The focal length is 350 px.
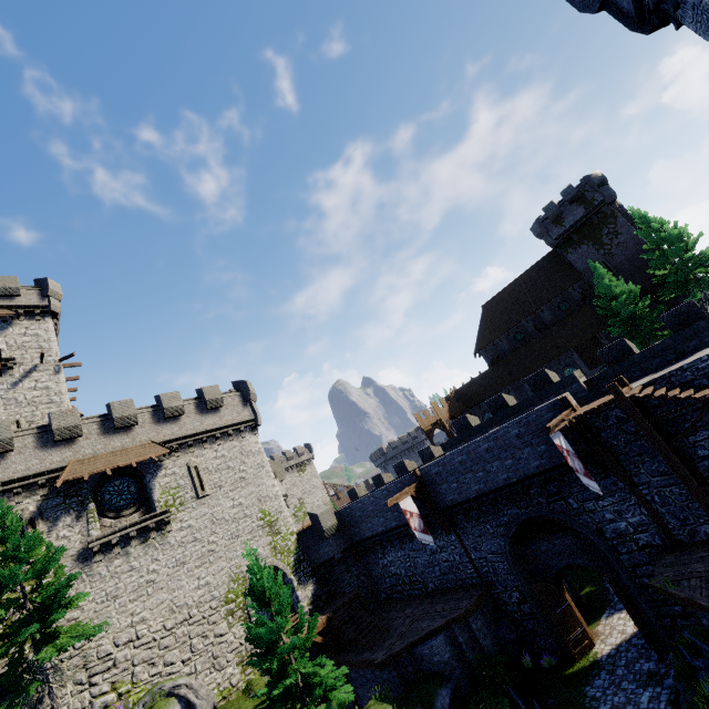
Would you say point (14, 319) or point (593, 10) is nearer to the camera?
point (593, 10)

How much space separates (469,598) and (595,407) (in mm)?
12733

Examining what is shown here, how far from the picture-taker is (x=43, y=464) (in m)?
19.9

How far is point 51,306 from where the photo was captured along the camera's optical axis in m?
30.0

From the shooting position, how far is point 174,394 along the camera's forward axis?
25859mm

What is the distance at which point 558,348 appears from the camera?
3859 cm

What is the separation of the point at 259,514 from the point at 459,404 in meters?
28.8

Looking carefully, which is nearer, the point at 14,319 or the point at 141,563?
the point at 141,563

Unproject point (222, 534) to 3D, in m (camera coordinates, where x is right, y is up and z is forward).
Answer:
(-8.76, -11.91, 23.45)

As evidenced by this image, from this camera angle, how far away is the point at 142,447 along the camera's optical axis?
23.1 metres

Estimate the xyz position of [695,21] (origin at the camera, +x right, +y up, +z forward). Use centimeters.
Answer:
(985, 963, 1025)

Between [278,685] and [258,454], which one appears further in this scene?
[258,454]

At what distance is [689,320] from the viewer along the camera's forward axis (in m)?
16.0

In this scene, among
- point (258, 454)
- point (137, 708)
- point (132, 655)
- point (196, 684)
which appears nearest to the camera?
point (137, 708)

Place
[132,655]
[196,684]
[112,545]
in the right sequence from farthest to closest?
[112,545] → [132,655] → [196,684]

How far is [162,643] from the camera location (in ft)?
61.0

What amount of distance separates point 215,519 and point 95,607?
23.2ft

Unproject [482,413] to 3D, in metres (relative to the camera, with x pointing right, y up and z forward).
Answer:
(16.37, -7.58, 45.34)

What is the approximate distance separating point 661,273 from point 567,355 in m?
10.8

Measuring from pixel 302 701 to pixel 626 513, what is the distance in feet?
52.1

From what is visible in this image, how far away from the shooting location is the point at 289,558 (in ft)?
82.1

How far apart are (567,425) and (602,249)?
109ft

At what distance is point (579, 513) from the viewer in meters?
16.5
